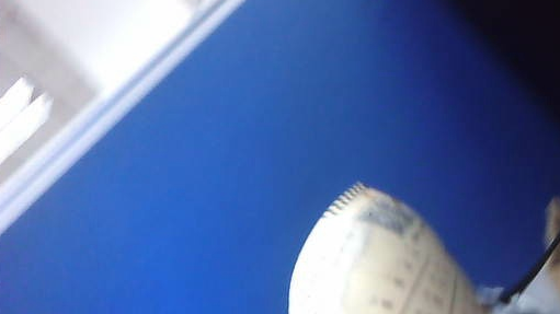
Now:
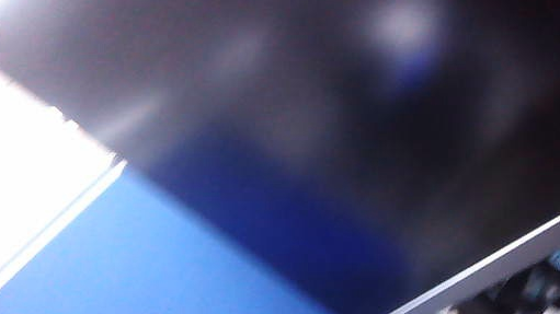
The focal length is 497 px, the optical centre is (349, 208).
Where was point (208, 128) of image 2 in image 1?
out of view
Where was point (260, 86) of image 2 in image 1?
out of view
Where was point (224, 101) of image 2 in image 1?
out of view
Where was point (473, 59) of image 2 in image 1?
out of view
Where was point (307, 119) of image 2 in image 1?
out of view
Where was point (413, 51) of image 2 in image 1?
out of view
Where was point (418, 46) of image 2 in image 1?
out of view
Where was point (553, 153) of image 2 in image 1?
out of view
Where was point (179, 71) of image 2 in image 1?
out of view
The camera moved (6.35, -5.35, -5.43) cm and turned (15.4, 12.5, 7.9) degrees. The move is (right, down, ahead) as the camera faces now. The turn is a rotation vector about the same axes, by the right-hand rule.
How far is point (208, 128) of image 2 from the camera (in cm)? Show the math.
Same point in image 1: out of view, so can't triangulate
Depth: about 30.1 cm
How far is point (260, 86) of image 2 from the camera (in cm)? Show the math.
Same point in image 1: out of view, so can't triangulate
Depth: about 26.3 cm
